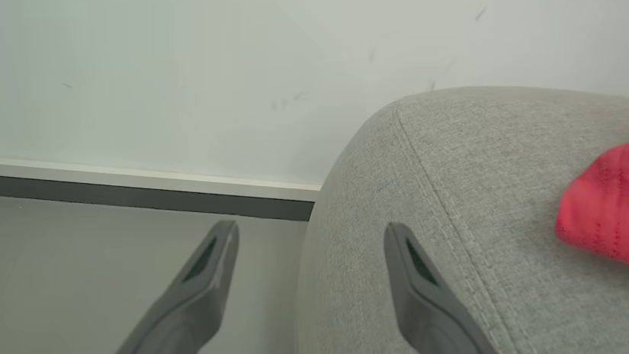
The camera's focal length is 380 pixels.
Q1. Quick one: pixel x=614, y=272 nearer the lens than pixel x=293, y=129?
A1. Yes.

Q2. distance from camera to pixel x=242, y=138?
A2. 544 mm.

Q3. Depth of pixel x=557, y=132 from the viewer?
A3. 185 mm.

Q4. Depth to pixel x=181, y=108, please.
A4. 515 mm.

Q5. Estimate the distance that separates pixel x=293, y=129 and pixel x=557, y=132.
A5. 387 mm.

